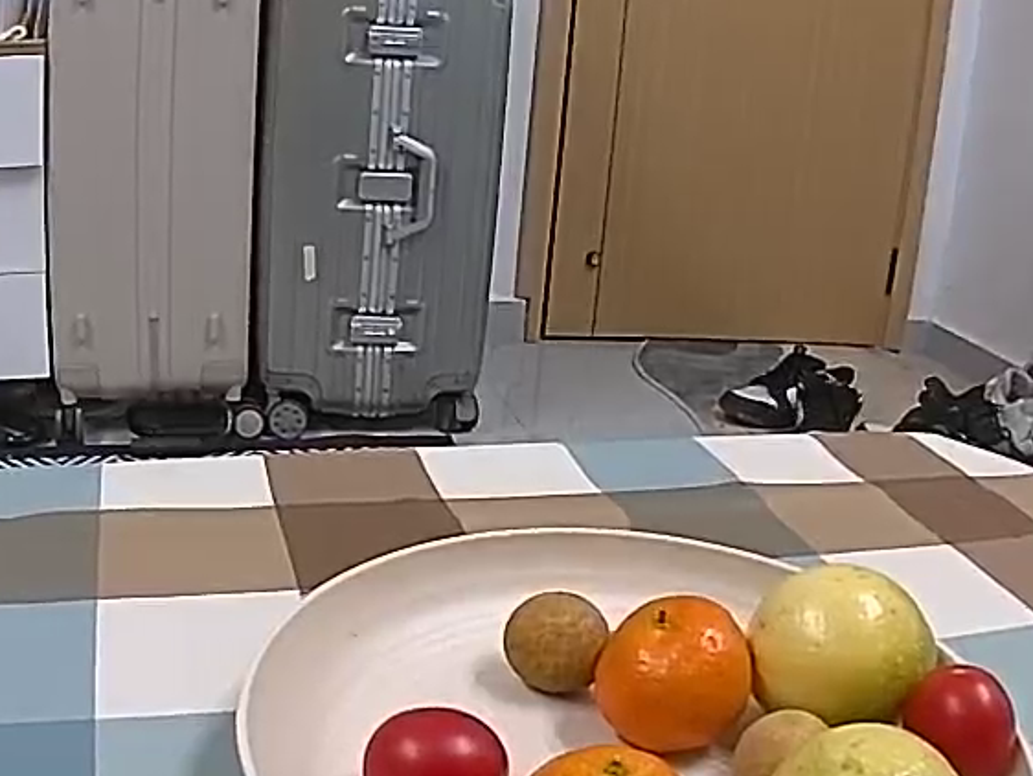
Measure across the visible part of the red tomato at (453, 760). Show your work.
Real size ≈ 3.7 cm
Endpoints: (365, 757), (506, 763)
Apparent size = sqrt((506 - 365)^2 + (763 - 757)^2) = 141 px
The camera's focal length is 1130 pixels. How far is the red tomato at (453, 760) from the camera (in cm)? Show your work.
Depth = focal length * real size / apparent size = 1130 * 3.7 / 141 = 29.7 cm
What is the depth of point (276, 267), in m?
1.78
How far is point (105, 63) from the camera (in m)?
1.60
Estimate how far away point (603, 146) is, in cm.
240.8
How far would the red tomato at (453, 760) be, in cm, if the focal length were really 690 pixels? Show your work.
Depth = focal length * real size / apparent size = 690 * 3.7 / 141 = 18.1 cm
